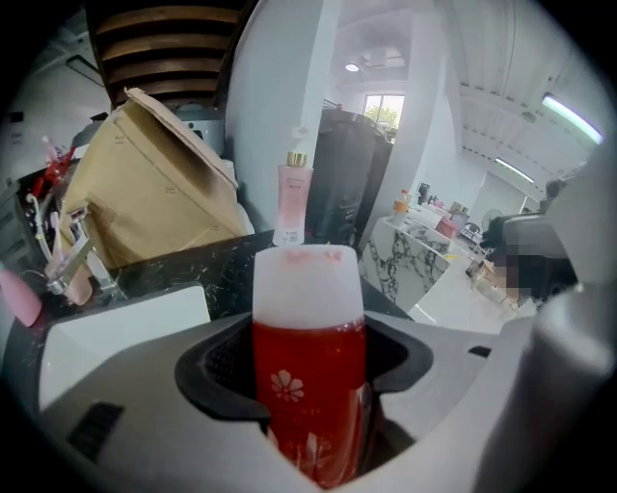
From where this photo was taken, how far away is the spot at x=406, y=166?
89 cm

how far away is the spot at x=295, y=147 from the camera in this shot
53 cm

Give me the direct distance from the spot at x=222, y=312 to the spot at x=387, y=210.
129 cm

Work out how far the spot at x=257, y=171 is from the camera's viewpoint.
89 cm

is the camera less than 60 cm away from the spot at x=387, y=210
no

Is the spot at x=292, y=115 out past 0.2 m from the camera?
yes

